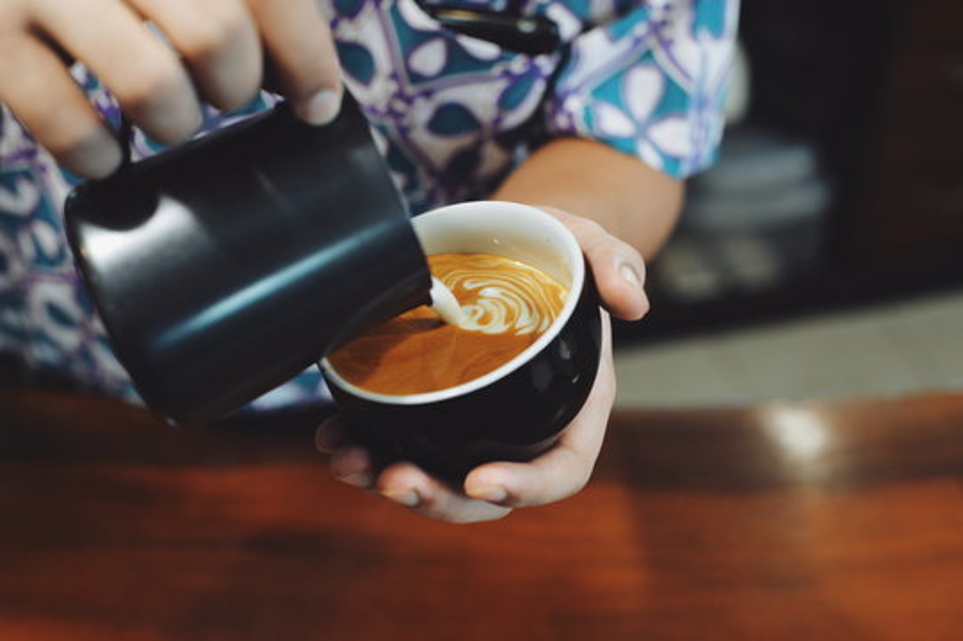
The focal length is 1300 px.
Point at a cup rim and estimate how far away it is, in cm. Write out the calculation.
Pixel: (522, 355)
Endpoints: (394, 401), (568, 230)
Span in the image = √((568 - 394)² + (401 - 230)²) = 244 px
Actual span ≈ 8.2 cm
Distance = focal length · actual span / span in the image = 1300 · 8.2 / 244 = 43.7 cm
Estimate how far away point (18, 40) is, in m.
0.363
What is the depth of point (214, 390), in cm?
37.7
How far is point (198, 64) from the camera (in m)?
0.362
